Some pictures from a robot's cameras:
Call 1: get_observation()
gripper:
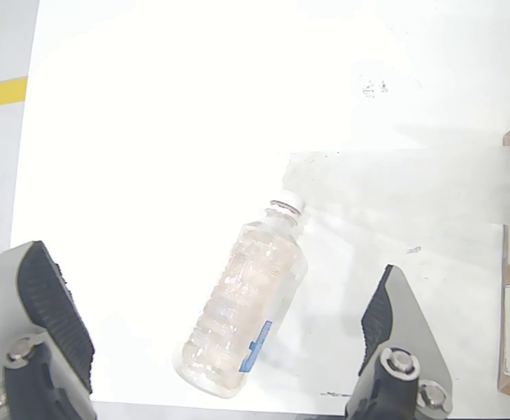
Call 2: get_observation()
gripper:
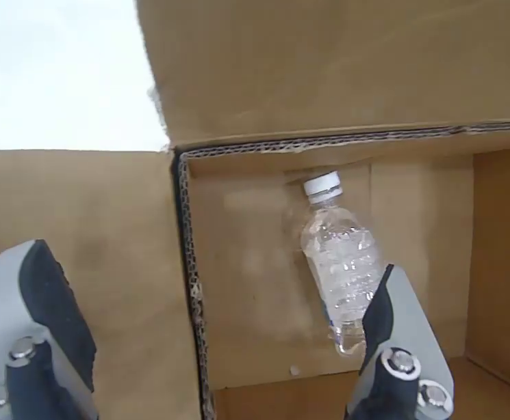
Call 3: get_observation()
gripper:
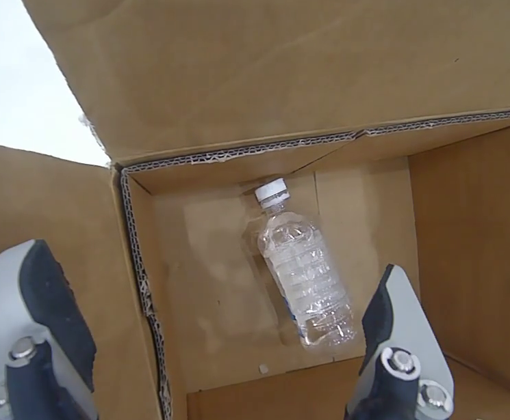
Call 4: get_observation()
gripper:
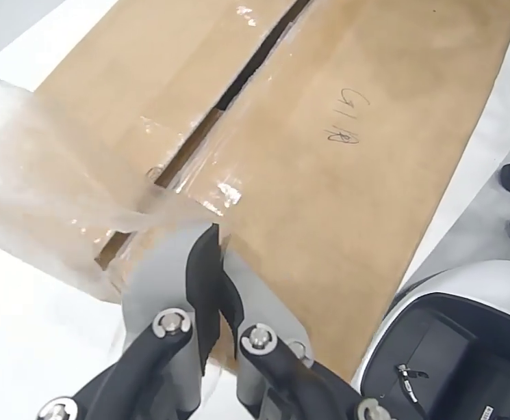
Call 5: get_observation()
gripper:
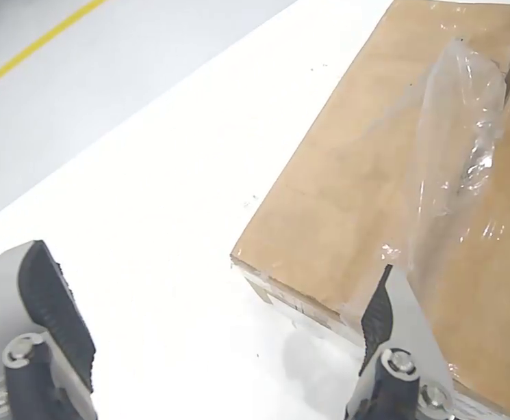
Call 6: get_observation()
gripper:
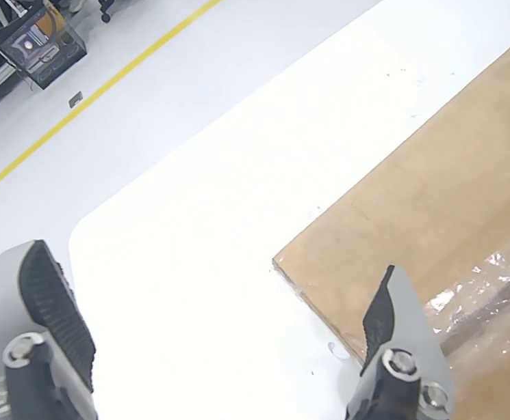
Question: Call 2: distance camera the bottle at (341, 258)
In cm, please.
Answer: 30.5

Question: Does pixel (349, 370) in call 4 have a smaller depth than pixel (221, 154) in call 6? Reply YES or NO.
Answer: YES

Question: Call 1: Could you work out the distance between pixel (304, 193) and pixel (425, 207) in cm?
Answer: 11.1

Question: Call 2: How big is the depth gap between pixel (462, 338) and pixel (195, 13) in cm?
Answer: 27.5

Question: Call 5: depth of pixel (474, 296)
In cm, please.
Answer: 21.2

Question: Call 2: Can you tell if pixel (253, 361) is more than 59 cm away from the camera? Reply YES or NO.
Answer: NO

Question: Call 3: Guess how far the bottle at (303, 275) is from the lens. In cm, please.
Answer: 33.0

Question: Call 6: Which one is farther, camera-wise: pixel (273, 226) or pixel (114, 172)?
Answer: pixel (114, 172)

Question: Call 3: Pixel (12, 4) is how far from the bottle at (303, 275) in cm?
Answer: 39.7

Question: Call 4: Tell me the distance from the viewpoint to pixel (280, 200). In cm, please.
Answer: 16.7

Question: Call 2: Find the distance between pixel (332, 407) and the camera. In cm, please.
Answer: 28.3

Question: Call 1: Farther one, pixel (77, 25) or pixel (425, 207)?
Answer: pixel (77, 25)

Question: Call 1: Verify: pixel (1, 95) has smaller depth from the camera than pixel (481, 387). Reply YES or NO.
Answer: NO

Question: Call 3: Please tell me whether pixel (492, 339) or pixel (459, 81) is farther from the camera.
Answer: pixel (492, 339)

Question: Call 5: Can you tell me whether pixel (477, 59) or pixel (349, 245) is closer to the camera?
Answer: pixel (349, 245)

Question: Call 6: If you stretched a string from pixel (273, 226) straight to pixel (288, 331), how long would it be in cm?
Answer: 14.6

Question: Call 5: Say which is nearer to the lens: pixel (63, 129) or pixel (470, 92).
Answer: pixel (470, 92)

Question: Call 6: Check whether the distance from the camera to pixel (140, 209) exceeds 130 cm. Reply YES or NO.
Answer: NO

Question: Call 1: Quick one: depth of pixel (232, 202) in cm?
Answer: 33.8

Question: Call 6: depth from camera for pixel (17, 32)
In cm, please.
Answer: 229.6

